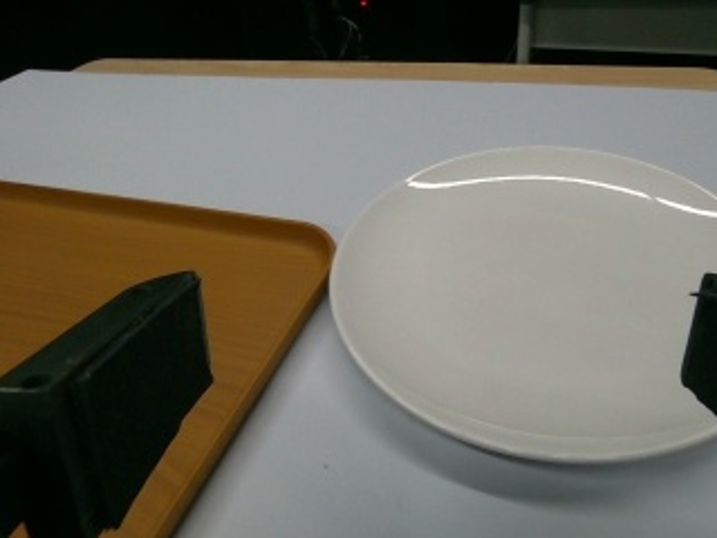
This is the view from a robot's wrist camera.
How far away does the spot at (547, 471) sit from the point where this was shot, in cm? Approximately 16.7cm.
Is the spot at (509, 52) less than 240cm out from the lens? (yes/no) Yes
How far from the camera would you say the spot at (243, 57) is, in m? 1.505m or so.
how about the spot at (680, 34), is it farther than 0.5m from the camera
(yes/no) Yes
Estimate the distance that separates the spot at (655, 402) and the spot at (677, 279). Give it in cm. Roughly 7.7cm.
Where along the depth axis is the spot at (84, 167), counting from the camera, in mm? The camera is 422mm from the spot at (84, 167).
